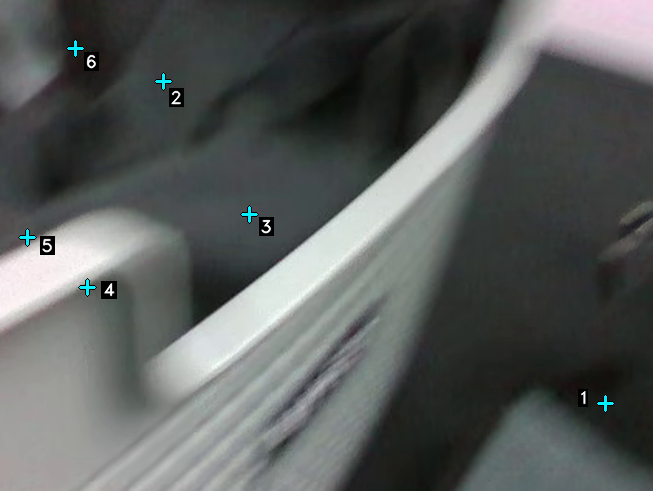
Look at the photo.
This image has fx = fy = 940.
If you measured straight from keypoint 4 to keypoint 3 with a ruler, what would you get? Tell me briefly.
Somewhere around 0.079m.
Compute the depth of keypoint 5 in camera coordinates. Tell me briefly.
0.143m from the camera.
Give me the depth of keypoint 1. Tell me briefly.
Maybe 0.445m.
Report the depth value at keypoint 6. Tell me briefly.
0.315m, roughly.
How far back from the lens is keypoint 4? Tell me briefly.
Somewhere near 0.128m.
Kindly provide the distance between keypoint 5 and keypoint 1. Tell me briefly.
Straight line: 0.357m.
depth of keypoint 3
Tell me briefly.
Approximately 0.204m.
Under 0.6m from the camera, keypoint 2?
yep
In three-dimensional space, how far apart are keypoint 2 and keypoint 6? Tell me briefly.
Approximately 0.052m.
